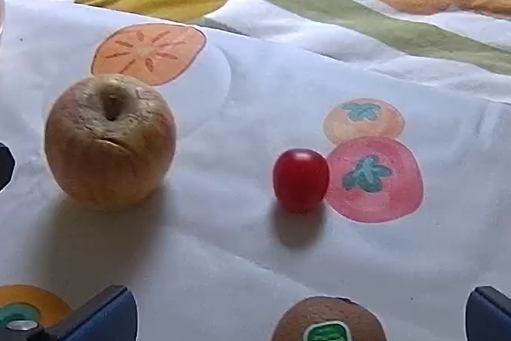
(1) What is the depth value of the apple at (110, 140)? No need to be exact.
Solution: 10 inches
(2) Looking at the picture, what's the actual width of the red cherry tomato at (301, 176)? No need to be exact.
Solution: 1 inch
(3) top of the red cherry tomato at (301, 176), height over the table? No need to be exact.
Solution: 1 inch
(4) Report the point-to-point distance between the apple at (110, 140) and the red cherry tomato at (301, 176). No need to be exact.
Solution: 4 inches
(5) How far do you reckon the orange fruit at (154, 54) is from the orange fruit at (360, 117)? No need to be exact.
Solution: 6 inches
